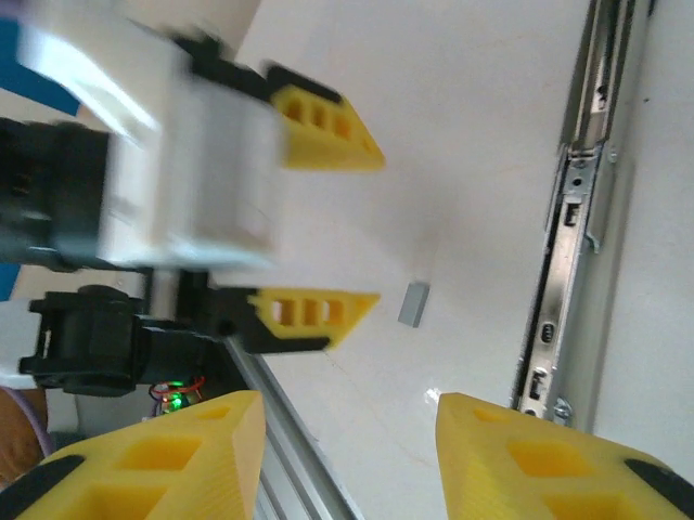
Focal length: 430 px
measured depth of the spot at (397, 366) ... 27.5 centimetres.
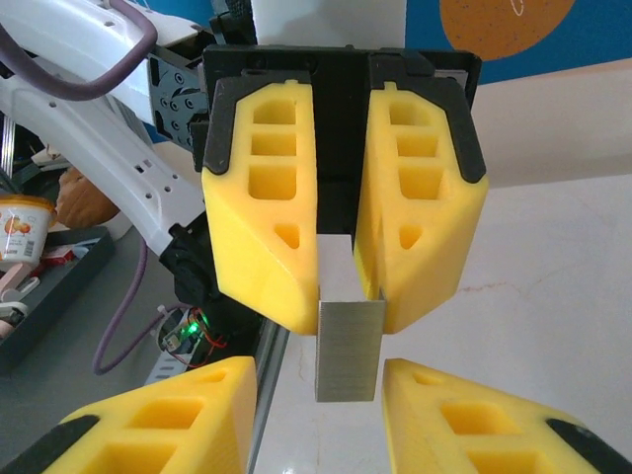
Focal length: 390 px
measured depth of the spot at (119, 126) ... 35.4 centimetres.
